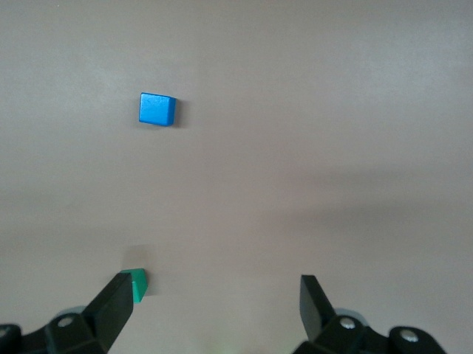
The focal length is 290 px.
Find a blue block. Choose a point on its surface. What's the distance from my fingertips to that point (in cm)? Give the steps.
Where the fingertips would meet: pixel (219, 282), depth ≈ 16.4 cm
Blue block: pixel (157, 110), depth ≈ 48.0 cm
Ahead = object depth − fingertip depth = 48.0 − 16.4 = 31.6 cm
Right of the fingertips ≈ -12.6 cm
Down from the fingertips ≈ -17.4 cm
Distance = √(ahead² + right² + down²) = √(31.6² + (-12.6)² + (-17.4)²) = 38.2 cm
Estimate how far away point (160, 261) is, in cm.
59.3
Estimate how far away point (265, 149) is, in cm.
54.6
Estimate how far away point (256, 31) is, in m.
0.500
